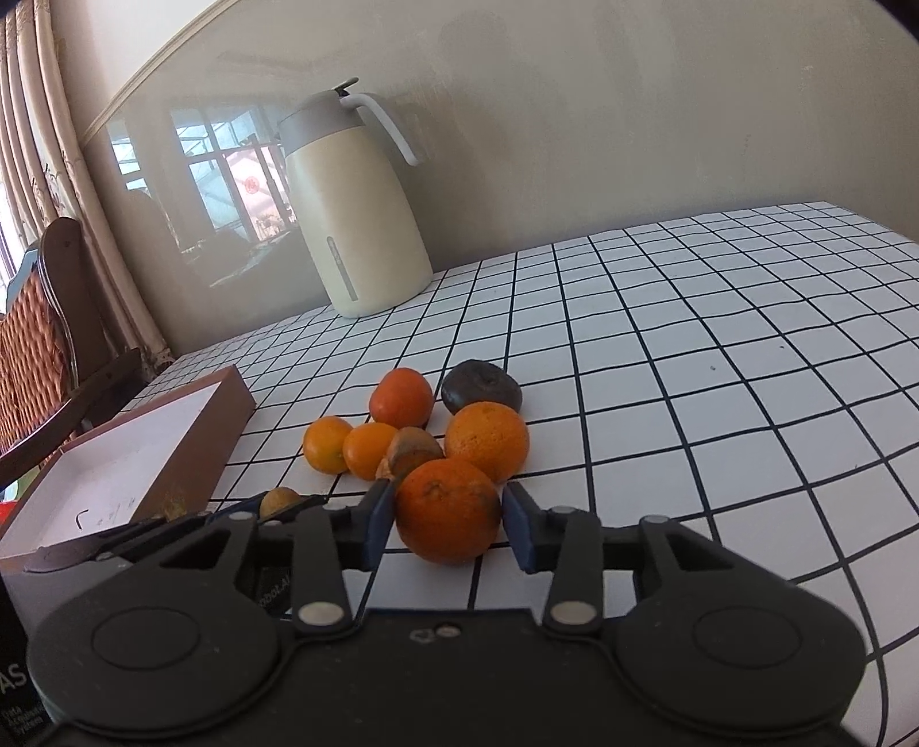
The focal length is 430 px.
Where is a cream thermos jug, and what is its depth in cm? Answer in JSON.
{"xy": [355, 219], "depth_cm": 43.4}
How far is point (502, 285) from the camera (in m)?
0.431
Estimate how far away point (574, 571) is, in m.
0.069
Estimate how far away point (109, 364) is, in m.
0.621
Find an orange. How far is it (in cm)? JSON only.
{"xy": [448, 507], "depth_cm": 12.6}
